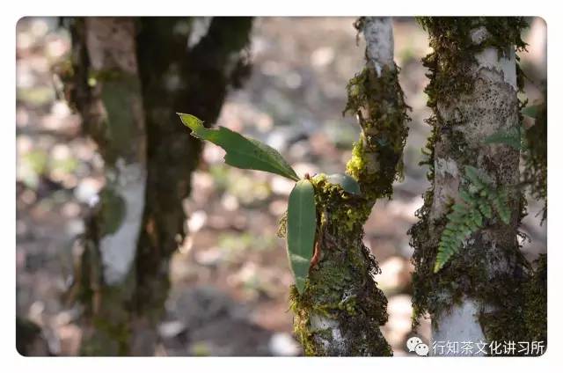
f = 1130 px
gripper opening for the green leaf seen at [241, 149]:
1.8 cm
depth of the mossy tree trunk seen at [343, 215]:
67.9 cm
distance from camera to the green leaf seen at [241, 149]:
66.0 cm
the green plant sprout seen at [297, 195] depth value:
65.4 cm
